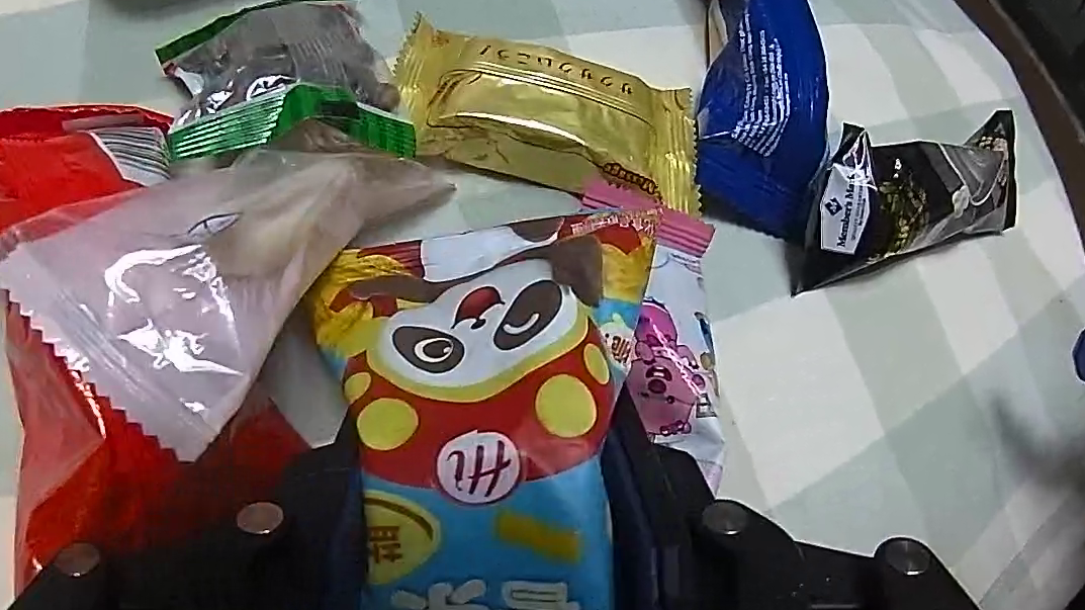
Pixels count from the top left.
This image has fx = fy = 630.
[request] Hit the red bag at pixel column 96, row 480 from its right side, as seen in the image: would it move toward the picture's middle? Format: JSON
[reply] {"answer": "no"}
[request] With x increasing rightward, is the step dx from the red bag at pixel column 96, row 480 to the image centre positive? Format: JSON
[reply] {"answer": "yes"}
